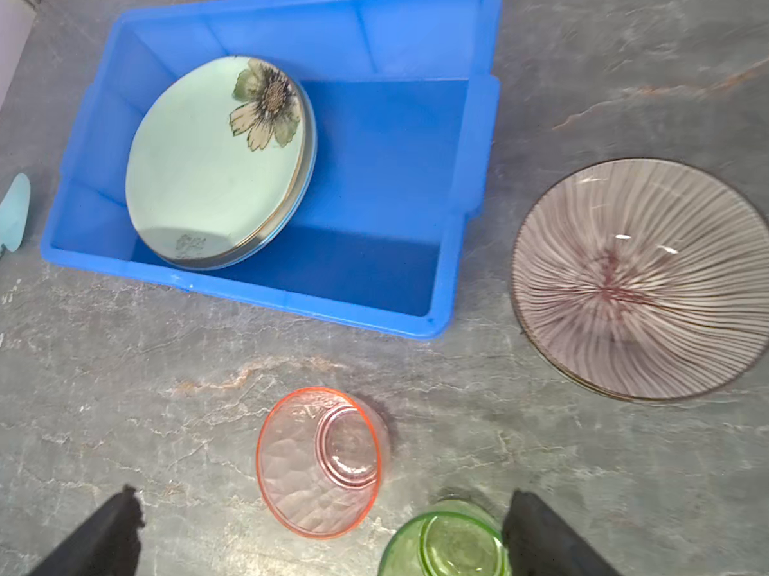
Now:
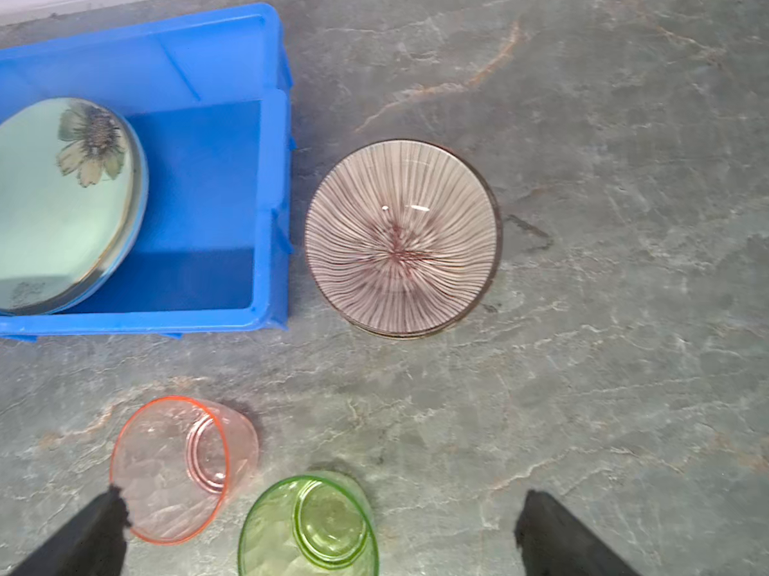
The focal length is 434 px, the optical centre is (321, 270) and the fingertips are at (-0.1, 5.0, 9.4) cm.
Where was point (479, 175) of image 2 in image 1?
[763, 222]
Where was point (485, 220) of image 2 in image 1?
[762, 279]
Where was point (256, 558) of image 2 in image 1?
out of view
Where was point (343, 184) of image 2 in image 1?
[563, 200]
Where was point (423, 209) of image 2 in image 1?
[663, 247]
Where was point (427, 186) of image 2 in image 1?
[671, 218]
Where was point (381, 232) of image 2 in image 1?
[591, 261]
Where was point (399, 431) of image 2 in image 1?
[555, 482]
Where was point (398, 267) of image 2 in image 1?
[608, 306]
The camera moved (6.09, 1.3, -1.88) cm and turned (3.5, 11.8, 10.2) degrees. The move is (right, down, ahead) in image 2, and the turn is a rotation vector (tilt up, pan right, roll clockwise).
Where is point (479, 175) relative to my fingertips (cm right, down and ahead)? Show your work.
Match in image 1: (763, 222)
Lens distortion: small
Without the rotation = (763, 222) rotated by (-3.5, -11.8, -10.2) degrees = (598, 196)
Shift in x = 598 - 479 = 119 px
Pixels from centre = 598 - 321 = 277 px
Depth = (focal length * move right - pixels from centre * move ahead) / shift = (434 * 6.09 - 277 * (-1.88)) / 119 = (2643.06 - (-520.76)) / 119 = 3163.82 / 119 = 26.6 cm
Right of the camera ~ 9.7 cm
Down from the camera ~ -5.5 cm
From the fingertips = (right, down, depth) - fingertips = (9.7, -5.5, 26.6) - (-0.1, 5.0, 9.4) = (9.8, -10.5, 17.2) cm
Would closing now pinch that exact spot? no
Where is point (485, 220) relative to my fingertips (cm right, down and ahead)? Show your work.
Match in image 1: (762, 279)
Lens distortion: small
Without the rotation = (762, 279) rotated by (-3.5, -11.8, -10.2) degrees = (608, 243)
Shift in x = 608 - 485 = 123 px
Pixels from centre = 608 - 321 = 287 px
Depth = (focal length * move right - pixels from centre * move ahead) / shift = (434 * 6.09 - 287 * (-1.88)) / 123 = (2643.06 - (-539.56)) / 123 = 3182.62 / 123 = 25.9 cm
Right of the camera ~ 9.7 cm
Down from the camera ~ -2.8 cm
From the fingertips = (right, down, depth) - fingertips = (9.7, -2.8, 25.9) - (-0.1, 5.0, 9.4) = (9.8, -7.8, 16.5) cm
Would closing now pinch that exact spot? no
